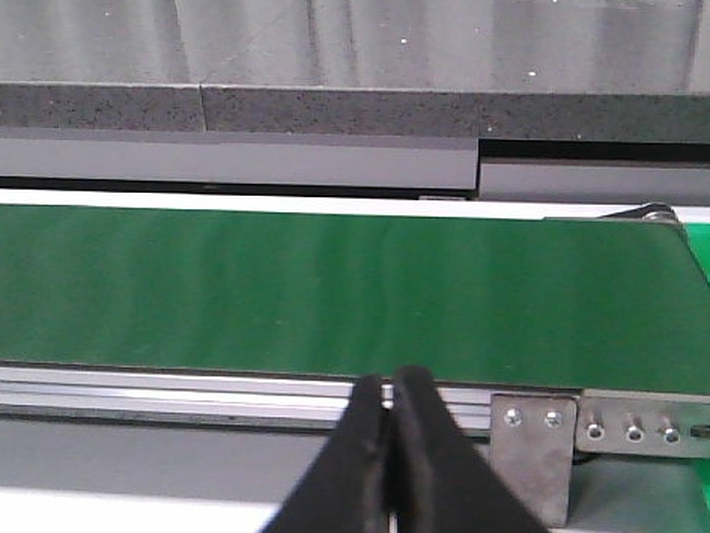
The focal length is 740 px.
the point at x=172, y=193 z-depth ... 0.646 meters
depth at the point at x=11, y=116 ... 0.615 meters
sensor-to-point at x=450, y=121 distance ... 0.567 meters
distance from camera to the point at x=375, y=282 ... 0.366 meters
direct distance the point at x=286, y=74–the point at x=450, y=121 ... 0.145 meters
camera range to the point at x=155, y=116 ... 0.598 meters
